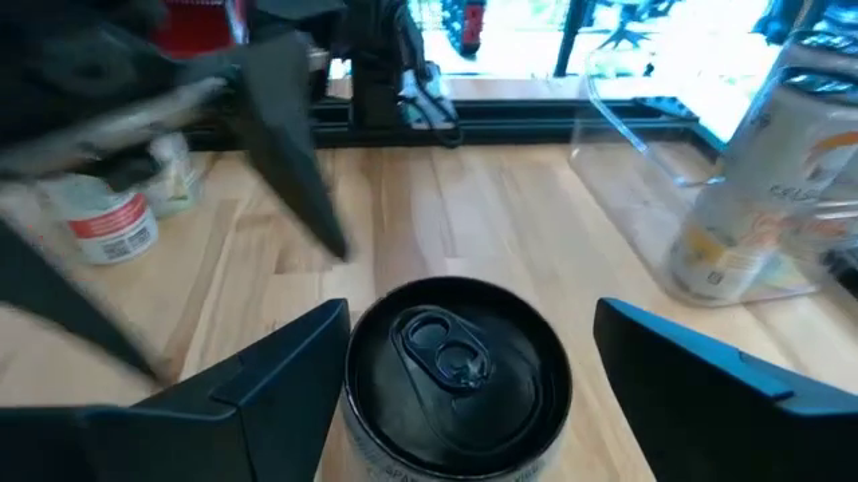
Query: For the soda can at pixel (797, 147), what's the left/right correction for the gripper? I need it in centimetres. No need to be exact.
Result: I'd say 20 cm right.
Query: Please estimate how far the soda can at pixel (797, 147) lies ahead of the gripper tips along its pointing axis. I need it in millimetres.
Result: Estimated 156 mm.
